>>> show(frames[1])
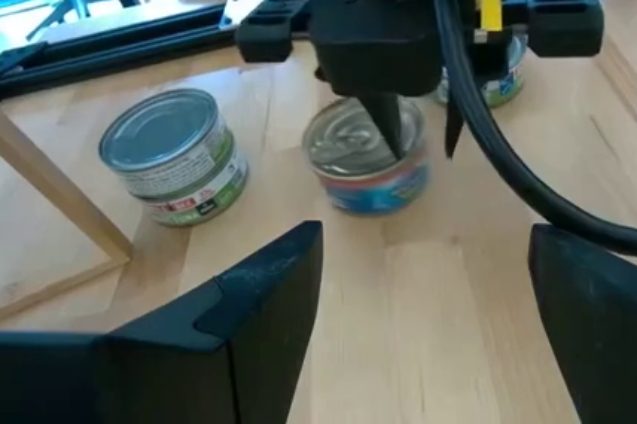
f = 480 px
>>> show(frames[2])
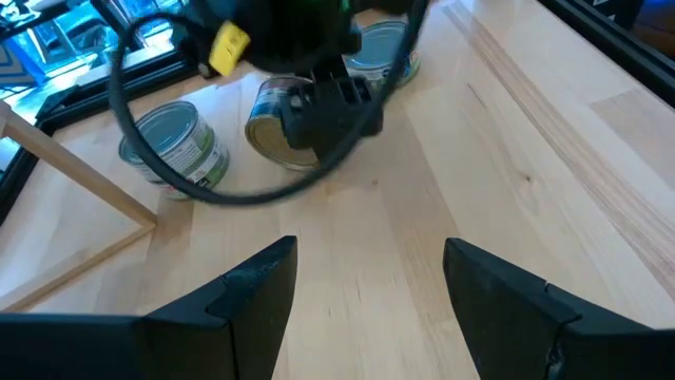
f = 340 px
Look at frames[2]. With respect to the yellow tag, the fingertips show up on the right side of the frame.
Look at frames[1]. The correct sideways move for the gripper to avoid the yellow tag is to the left.
